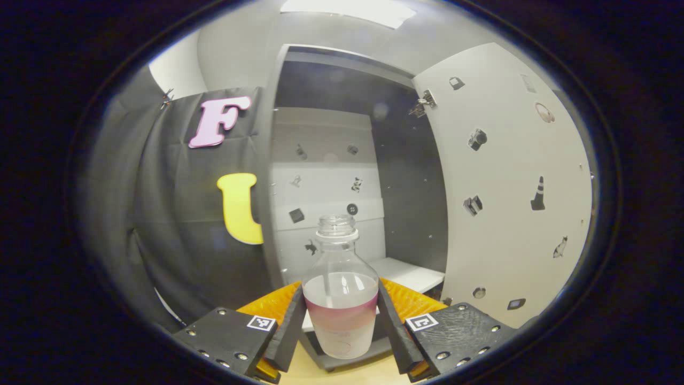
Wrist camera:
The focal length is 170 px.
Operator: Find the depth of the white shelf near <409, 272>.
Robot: approximately 41.8cm
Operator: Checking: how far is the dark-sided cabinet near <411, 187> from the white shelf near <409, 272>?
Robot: approximately 28.5cm
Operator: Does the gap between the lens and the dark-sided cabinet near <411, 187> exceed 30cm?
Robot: yes
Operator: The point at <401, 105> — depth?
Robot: approximately 45.8cm
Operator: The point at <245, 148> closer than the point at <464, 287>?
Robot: no
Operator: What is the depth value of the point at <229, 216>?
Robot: approximately 56.5cm
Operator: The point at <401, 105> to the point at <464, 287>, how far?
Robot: approximately 61.2cm
